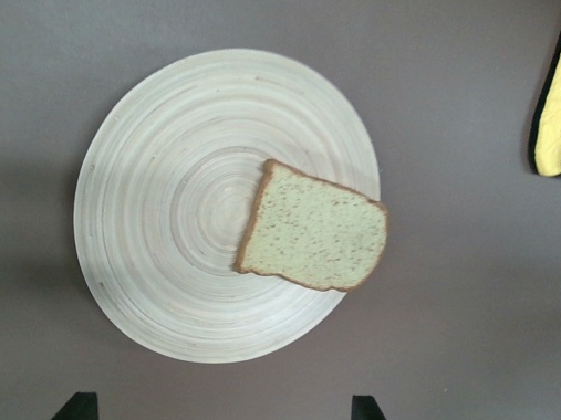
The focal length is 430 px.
Q1. Suppose the photo fades out column by column, beginning on the right. Is the plate at [177, 154] gone before the middle of the picture?
A1. no

Q2. Is less or more of the plate at [177, 154] found on the photo's right half than on its left half?
A2. less

